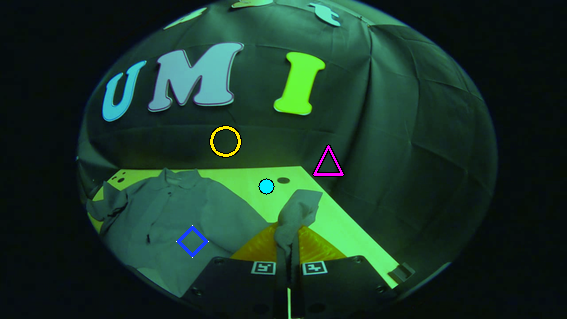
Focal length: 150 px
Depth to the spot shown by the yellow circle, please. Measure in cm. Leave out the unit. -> 53.4
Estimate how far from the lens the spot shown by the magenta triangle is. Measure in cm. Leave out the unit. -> 71.0
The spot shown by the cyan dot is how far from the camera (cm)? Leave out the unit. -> 51.3
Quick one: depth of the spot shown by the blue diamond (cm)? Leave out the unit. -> 22.6
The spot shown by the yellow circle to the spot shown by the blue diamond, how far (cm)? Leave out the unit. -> 42.9
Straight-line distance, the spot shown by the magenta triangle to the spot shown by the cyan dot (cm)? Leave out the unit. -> 37.4
